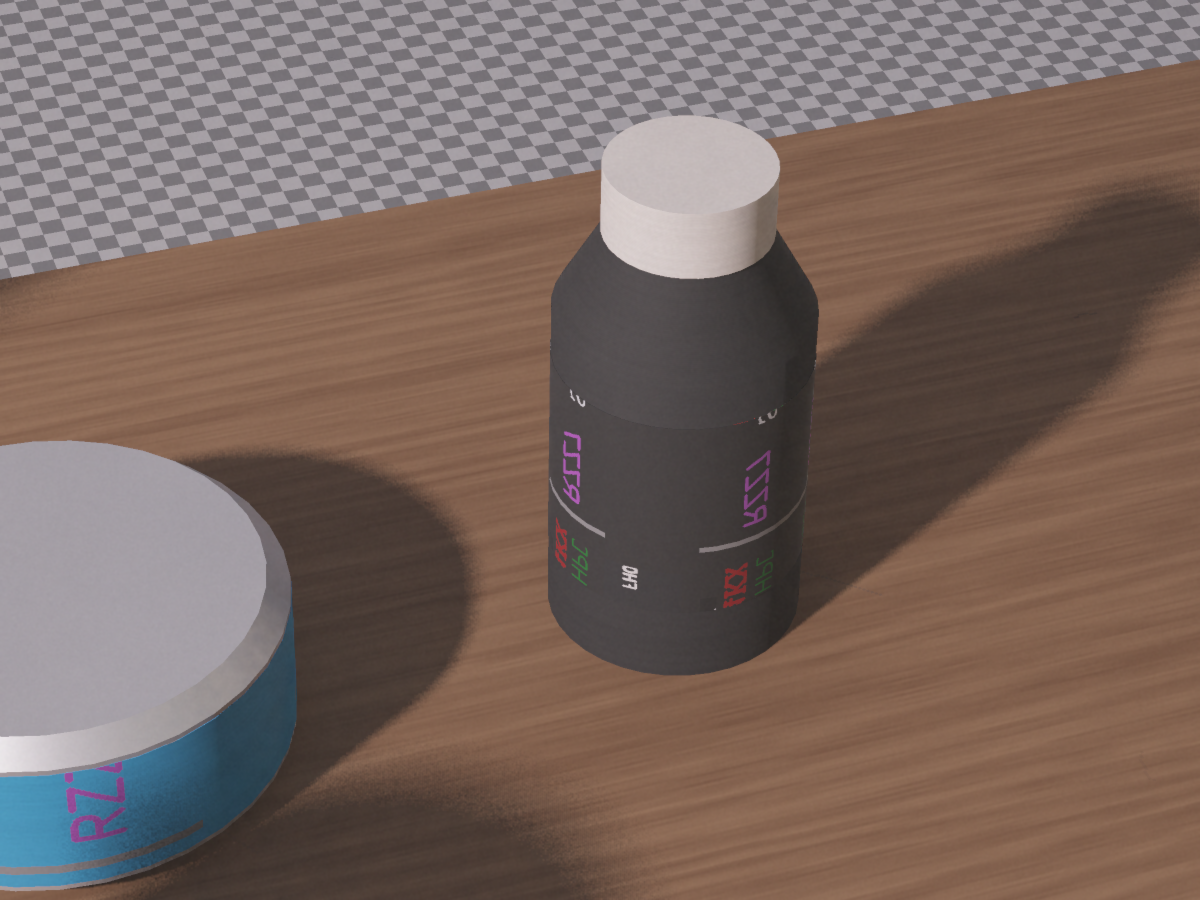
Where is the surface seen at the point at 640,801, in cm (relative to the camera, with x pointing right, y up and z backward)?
(0.7, -6.1, -58.9)

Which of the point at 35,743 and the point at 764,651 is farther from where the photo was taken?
the point at 764,651

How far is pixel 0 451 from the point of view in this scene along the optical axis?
0.605 meters

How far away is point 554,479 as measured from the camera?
1.991 ft

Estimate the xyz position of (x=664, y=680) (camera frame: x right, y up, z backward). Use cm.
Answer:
(1.2, -4.1, -61.3)

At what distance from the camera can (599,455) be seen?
589mm

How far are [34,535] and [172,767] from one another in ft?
0.180

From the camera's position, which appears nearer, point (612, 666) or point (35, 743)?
point (35, 743)

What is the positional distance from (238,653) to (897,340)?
0.186 m

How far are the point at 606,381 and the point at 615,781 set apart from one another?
0.071m

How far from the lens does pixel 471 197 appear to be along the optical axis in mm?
733

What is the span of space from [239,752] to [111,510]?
0.052 meters

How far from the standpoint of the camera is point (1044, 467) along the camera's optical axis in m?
0.663

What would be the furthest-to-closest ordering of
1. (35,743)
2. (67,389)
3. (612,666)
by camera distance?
(67,389), (612,666), (35,743)

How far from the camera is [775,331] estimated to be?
1.896 ft

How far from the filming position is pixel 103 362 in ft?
2.245

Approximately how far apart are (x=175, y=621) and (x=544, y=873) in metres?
0.075

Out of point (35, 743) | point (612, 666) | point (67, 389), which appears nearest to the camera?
point (35, 743)

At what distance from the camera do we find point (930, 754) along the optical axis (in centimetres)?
59.9

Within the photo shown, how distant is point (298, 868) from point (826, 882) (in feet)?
0.291

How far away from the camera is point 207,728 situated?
1.834ft

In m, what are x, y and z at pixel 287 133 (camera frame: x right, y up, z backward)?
(-0.208, 0.211, -2.276)
